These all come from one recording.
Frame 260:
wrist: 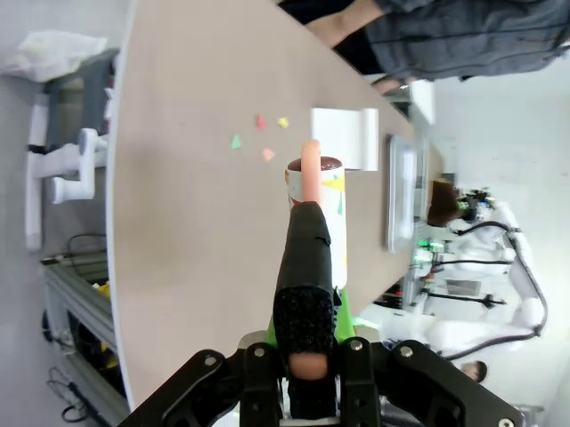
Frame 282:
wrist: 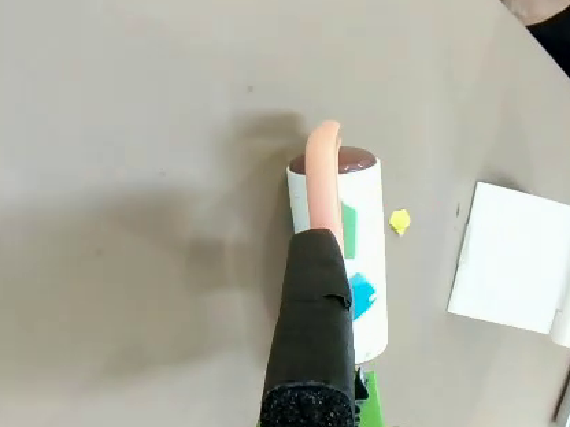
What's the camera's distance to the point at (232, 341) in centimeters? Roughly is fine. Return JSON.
{"answer_cm": 24}
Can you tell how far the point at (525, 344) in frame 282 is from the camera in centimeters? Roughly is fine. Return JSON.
{"answer_cm": 49}
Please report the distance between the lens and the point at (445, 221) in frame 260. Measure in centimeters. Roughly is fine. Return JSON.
{"answer_cm": 103}
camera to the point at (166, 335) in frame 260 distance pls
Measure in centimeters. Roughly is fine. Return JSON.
{"answer_cm": 31}
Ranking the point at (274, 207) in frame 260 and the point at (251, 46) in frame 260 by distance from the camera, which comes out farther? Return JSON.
{"answer": "point at (274, 207) in frame 260"}
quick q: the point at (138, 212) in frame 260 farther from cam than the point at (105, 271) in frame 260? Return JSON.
{"answer": false}
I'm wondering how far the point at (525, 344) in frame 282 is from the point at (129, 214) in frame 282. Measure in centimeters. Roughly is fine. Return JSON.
{"answer_cm": 47}
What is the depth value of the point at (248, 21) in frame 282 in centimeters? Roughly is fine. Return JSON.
{"answer_cm": 22}
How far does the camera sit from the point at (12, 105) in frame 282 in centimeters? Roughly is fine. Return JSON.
{"answer_cm": 16}
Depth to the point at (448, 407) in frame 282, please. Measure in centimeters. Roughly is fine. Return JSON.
{"answer_cm": 41}
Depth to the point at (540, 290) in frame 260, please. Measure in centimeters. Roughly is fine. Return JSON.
{"answer_cm": 90}
